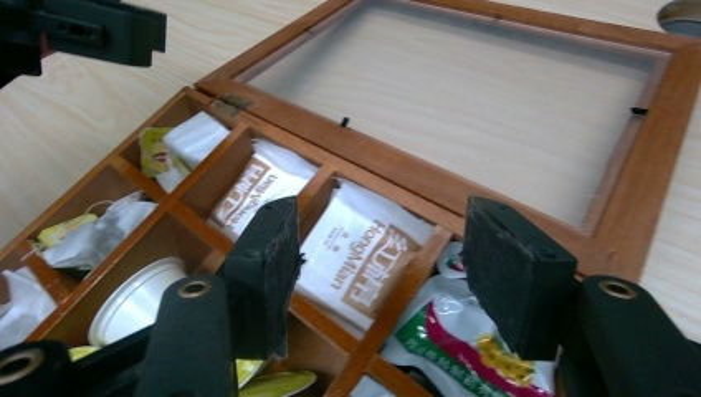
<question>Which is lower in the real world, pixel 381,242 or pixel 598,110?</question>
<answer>Pixel 598,110.</answer>
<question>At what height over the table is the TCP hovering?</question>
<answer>9.0 centimetres.</answer>
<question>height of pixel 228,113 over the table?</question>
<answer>5.1 centimetres.</answer>
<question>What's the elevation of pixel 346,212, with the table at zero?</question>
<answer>4.4 centimetres.</answer>
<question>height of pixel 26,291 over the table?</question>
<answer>4.5 centimetres.</answer>
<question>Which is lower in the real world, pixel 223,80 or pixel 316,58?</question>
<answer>Pixel 316,58.</answer>
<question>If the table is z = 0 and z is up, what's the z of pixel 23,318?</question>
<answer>3.4 centimetres.</answer>
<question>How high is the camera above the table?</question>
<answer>19.0 centimetres.</answer>
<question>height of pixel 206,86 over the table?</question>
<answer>4.8 centimetres.</answer>
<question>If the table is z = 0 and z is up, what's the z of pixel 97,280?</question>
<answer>5.2 centimetres.</answer>
